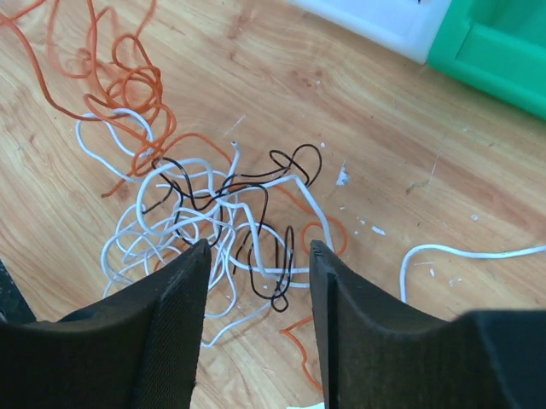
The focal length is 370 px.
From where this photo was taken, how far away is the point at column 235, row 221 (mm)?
254 mm
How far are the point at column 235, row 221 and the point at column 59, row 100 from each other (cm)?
23.2 cm
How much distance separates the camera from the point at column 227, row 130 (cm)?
28.0 cm
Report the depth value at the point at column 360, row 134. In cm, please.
24.6 cm
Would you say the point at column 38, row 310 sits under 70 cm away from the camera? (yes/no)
yes
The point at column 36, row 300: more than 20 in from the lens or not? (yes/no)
no
